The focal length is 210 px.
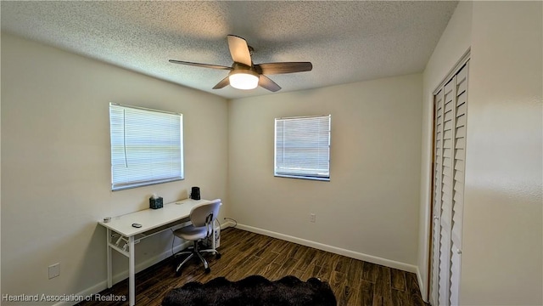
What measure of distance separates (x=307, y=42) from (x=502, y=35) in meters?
1.23

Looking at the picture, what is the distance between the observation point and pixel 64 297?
74.4 inches

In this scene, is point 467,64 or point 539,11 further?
point 467,64

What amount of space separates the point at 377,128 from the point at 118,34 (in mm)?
2789

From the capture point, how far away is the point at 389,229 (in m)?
2.59

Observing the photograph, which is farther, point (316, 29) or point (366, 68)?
point (366, 68)

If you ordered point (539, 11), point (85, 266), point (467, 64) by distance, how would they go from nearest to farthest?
point (539, 11) → point (467, 64) → point (85, 266)

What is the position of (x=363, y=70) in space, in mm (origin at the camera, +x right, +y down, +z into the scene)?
(1020, -917, 2289)

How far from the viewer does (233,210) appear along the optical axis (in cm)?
383

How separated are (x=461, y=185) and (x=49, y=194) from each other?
3145mm

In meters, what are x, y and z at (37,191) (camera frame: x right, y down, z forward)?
(-1.99, 0.33, 1.76)

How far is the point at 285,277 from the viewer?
2.35m

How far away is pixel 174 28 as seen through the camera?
1.50 m

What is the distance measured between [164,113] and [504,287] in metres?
3.18

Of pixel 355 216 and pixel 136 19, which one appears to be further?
pixel 355 216

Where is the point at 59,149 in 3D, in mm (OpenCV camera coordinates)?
(-1916, -35, 1869)

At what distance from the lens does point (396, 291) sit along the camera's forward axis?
2.17m

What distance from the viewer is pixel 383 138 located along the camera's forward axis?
2.58 metres

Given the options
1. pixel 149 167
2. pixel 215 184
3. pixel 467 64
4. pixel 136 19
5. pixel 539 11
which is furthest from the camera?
pixel 215 184

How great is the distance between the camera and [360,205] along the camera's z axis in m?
2.75

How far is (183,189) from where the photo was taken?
10.0 feet

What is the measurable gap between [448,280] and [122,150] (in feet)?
10.5

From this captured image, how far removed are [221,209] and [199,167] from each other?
0.93m
